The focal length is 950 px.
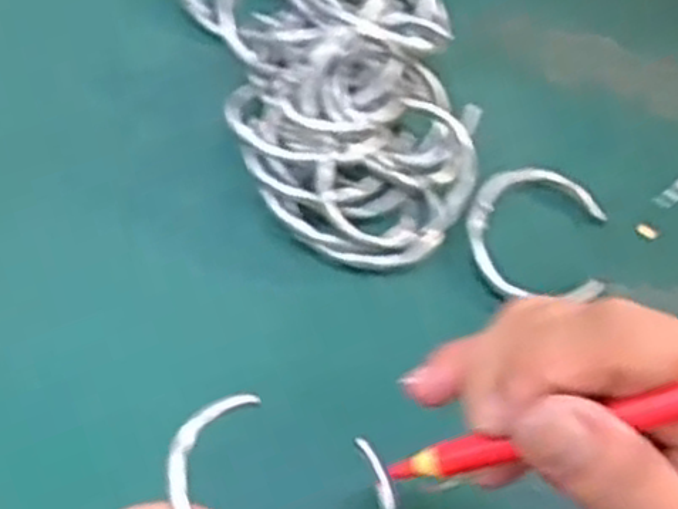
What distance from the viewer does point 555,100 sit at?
1.483 feet

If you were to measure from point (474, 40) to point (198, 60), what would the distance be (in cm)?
13.2

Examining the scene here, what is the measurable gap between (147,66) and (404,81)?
125mm

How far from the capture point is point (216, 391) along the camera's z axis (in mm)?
384

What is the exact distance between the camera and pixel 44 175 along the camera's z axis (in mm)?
411

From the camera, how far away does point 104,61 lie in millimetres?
452

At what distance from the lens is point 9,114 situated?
0.428m

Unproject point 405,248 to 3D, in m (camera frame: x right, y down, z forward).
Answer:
(0.027, -0.002, 0.403)

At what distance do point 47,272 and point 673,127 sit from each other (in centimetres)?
28.6

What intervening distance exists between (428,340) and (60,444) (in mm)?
155

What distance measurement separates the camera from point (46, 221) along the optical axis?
400mm

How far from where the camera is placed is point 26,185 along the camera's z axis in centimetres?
40.8

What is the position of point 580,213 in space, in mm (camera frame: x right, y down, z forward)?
(101, -17, 425)

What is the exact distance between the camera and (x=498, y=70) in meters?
0.464

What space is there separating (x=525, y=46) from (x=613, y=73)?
0.041 m

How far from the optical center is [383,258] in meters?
0.400

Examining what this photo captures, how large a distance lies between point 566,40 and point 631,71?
0.033m

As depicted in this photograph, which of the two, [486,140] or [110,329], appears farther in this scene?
[486,140]

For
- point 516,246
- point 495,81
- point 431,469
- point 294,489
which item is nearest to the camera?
point 431,469

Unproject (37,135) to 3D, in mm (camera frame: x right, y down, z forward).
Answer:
(-138, -55, 423)

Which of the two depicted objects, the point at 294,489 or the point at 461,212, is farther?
the point at 461,212

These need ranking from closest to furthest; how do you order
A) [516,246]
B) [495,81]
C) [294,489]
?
1. [294,489]
2. [516,246]
3. [495,81]

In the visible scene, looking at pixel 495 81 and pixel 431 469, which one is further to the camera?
pixel 495 81
